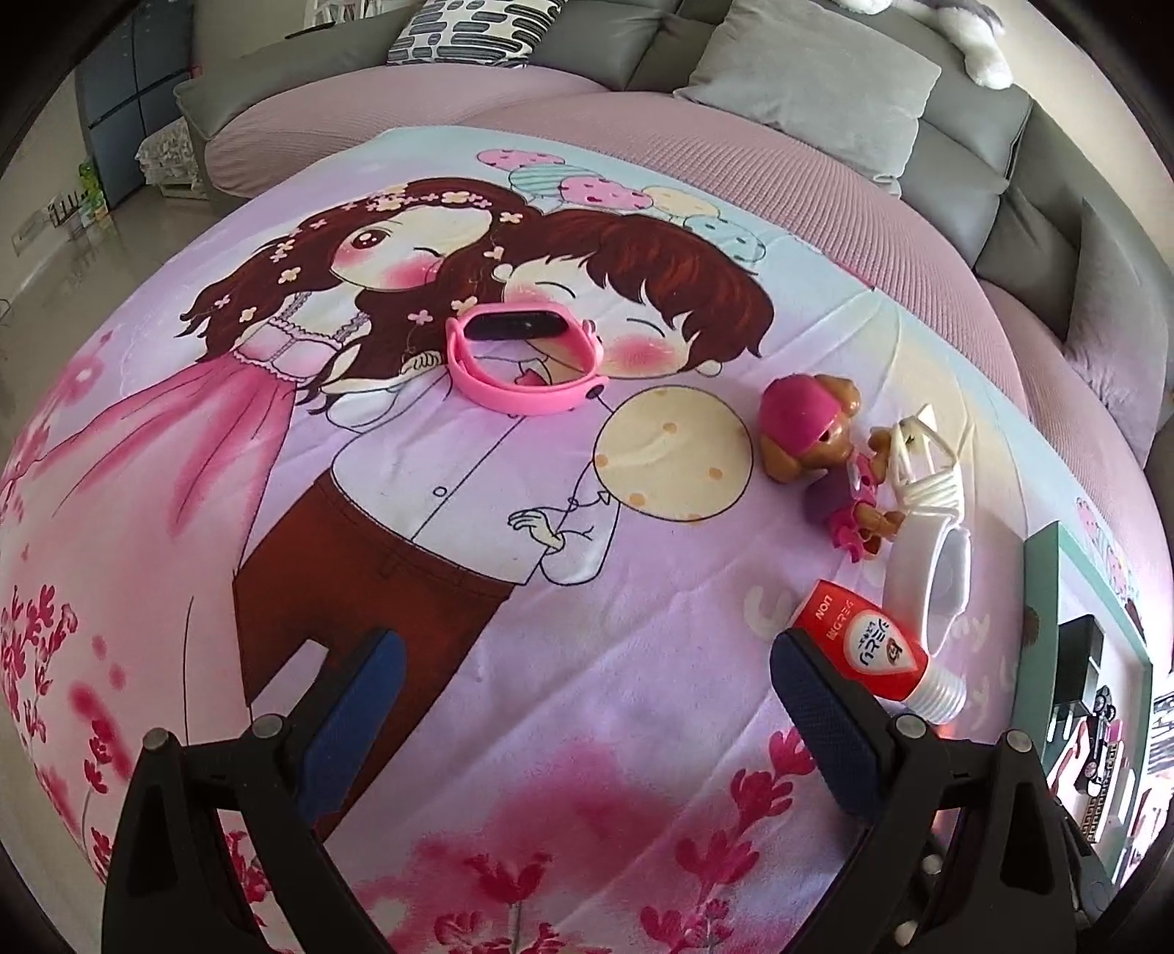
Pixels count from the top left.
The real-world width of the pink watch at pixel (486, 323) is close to 6.0 centimeters.
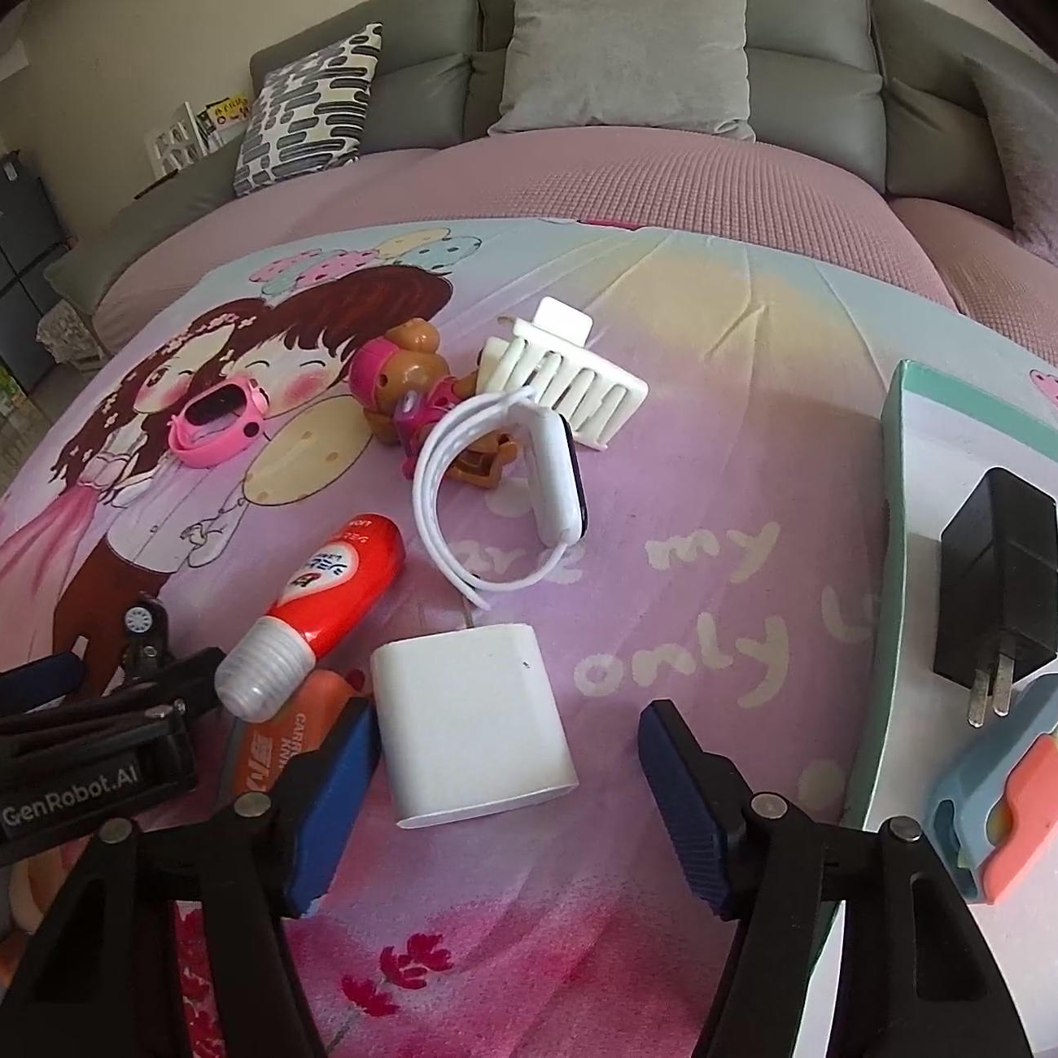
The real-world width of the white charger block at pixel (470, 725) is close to 3.9 centimeters.
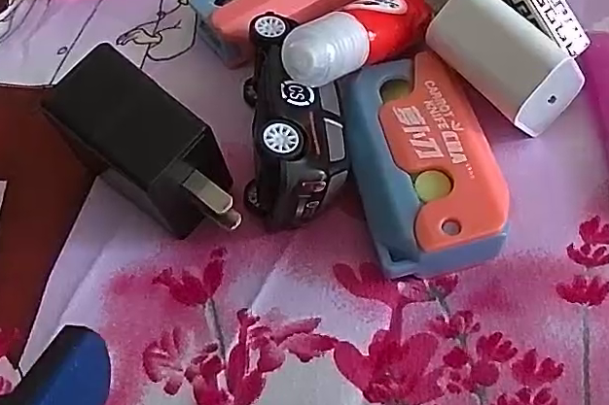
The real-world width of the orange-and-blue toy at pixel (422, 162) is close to 4.1 centimeters.
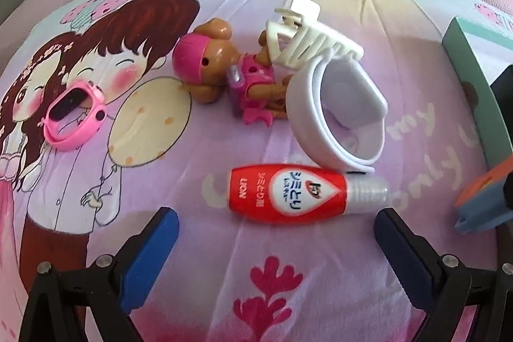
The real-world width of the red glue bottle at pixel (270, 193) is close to 2.5 centimeters.
